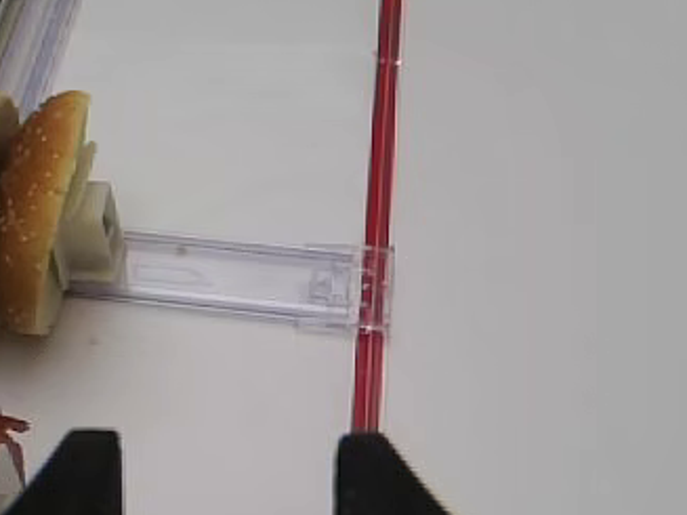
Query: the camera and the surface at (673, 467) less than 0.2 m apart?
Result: No.
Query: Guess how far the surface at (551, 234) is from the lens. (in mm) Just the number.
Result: 437
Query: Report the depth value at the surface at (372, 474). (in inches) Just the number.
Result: 4.1
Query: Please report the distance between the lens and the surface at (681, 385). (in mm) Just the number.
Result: 400
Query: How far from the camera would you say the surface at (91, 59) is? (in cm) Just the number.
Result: 48.0
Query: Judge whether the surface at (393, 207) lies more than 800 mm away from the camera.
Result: No.
